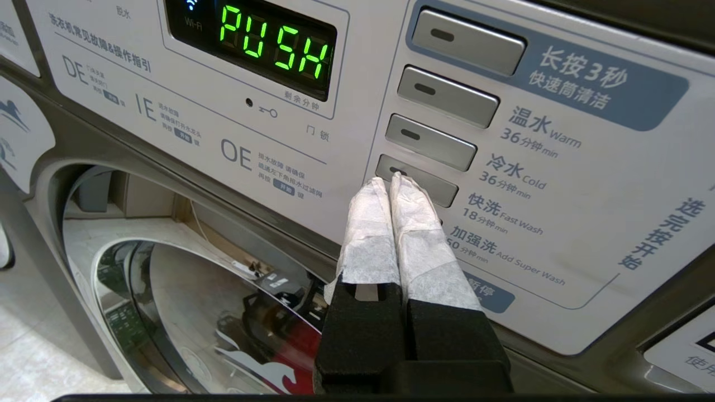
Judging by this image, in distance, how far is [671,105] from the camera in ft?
0.327

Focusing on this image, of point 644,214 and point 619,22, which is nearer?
point 619,22

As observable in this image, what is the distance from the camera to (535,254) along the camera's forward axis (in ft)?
0.468

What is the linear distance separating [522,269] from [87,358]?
1.010m

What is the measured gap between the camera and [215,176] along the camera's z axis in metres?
0.201

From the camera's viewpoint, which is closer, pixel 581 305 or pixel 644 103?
pixel 644 103

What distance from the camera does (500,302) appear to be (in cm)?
16.4

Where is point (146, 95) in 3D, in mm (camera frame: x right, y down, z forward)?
(-111, -55, 189)

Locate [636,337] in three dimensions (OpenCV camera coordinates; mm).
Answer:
(113, 56, 144)

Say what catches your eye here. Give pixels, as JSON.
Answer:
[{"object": "green display", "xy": [273, 47]}]

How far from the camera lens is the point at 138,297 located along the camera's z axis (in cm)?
45.9

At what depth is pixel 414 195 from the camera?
0.115 m

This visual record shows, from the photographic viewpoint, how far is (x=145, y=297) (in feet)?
1.524

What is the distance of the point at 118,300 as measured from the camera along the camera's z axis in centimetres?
43.9

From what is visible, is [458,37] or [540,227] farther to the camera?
[540,227]

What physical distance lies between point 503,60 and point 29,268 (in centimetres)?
79.3

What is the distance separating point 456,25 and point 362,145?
57 mm

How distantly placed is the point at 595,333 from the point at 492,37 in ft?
0.422
